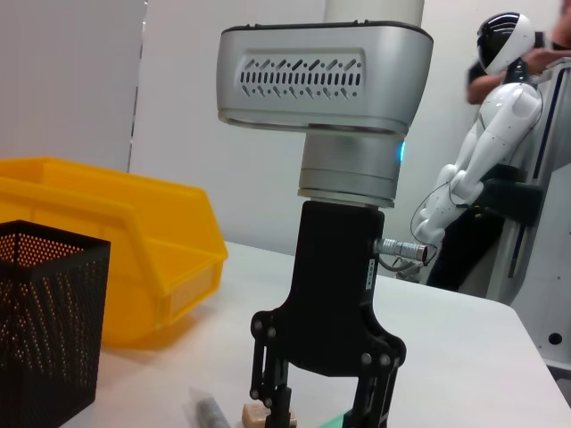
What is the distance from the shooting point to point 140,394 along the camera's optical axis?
38.4cm

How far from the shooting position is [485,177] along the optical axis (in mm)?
1953

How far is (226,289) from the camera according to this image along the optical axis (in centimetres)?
62.7

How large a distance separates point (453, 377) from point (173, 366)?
253 mm

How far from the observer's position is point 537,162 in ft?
6.442

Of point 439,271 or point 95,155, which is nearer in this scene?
point 95,155

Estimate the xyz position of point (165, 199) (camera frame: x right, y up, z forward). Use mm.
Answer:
(-114, 17, 542)

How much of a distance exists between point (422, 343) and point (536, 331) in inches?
65.81

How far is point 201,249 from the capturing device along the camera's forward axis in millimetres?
543

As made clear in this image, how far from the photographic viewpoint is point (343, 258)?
24.4 centimetres

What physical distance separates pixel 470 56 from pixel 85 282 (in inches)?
92.72

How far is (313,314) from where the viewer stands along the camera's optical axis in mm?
251

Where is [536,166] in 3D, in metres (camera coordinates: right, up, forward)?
(0.920, 0.180, 1.967)

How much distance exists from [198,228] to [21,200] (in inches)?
6.45

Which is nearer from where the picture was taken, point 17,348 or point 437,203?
point 17,348

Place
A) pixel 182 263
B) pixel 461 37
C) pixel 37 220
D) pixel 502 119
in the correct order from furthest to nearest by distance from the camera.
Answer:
pixel 461 37, pixel 502 119, pixel 182 263, pixel 37 220

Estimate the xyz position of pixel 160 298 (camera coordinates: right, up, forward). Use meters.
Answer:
(-0.091, -0.063, 0.416)

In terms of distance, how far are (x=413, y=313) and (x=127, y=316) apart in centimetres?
36.0

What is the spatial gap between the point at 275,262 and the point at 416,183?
72.63 inches

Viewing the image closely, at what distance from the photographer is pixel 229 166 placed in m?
0.859

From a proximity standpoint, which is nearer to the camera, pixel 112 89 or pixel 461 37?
pixel 112 89

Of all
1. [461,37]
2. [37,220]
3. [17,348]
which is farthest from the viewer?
[461,37]

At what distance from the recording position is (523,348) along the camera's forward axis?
604 millimetres
